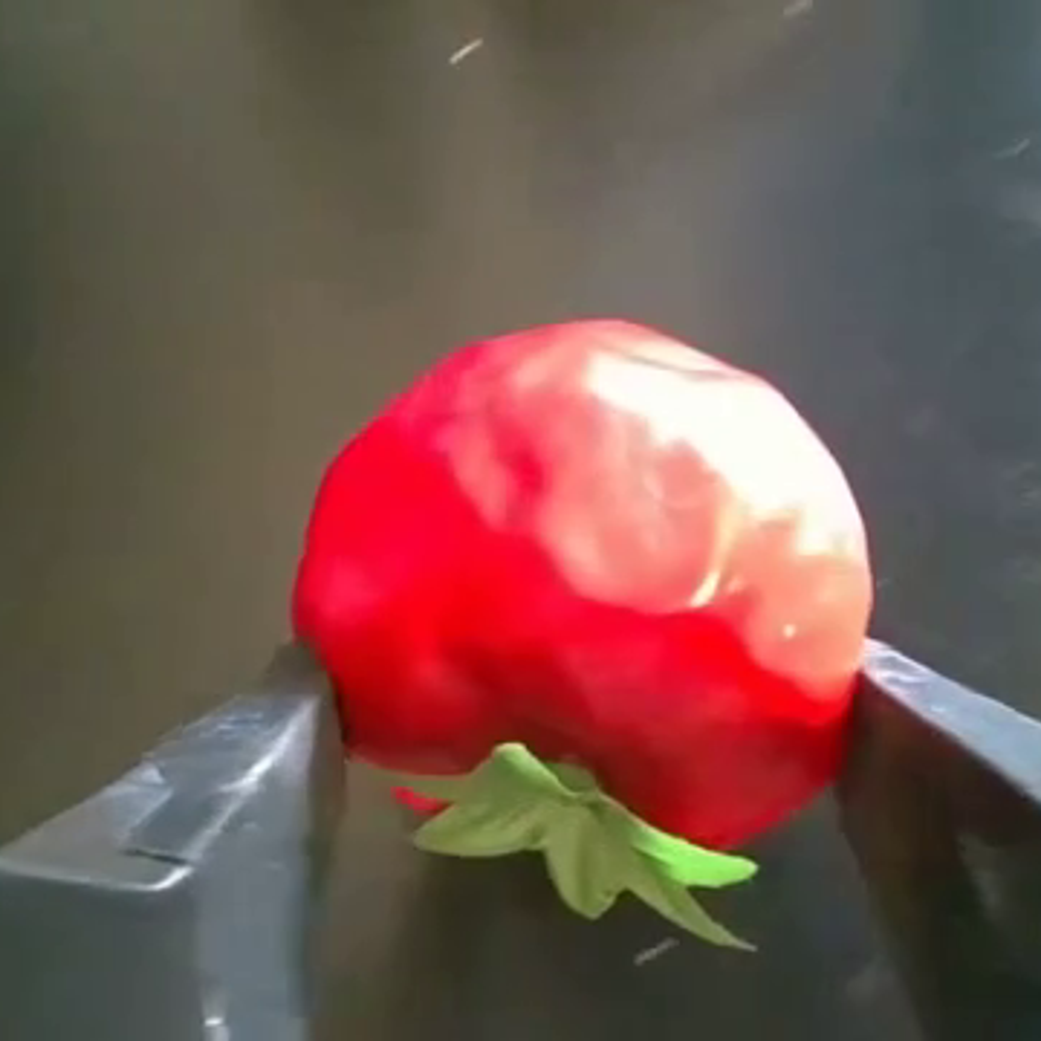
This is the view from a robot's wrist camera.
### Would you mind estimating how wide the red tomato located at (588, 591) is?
56 mm

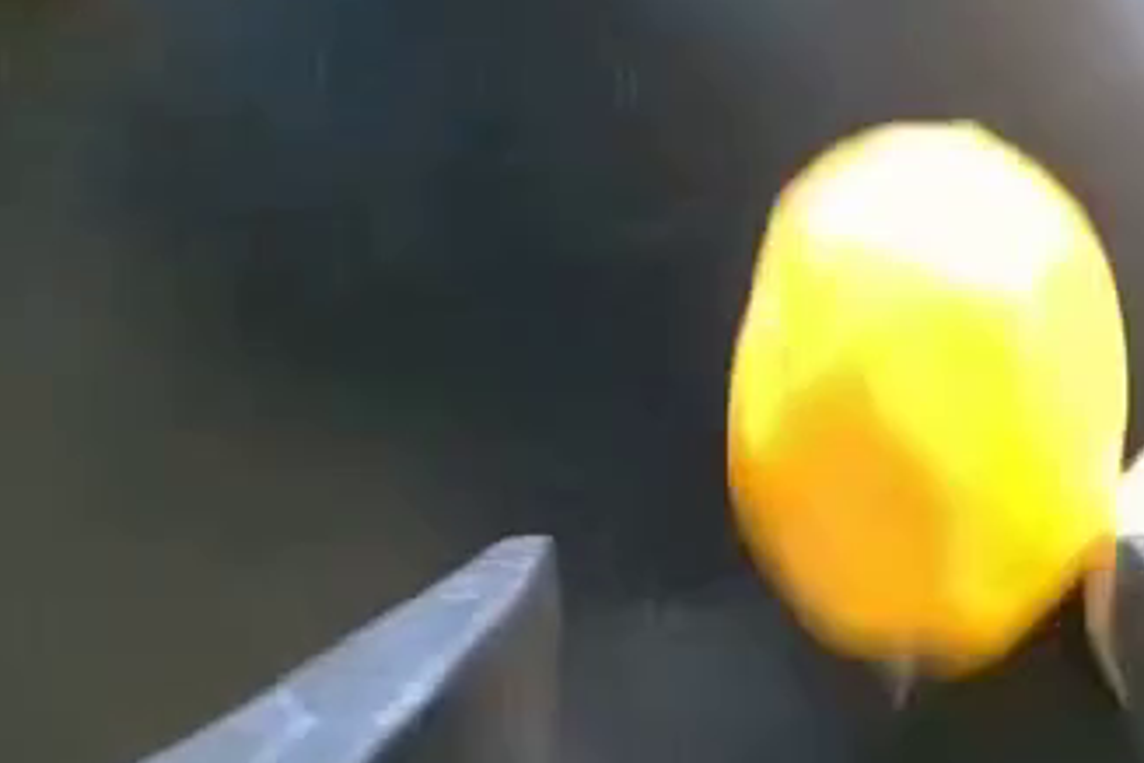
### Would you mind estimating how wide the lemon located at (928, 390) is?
46 mm

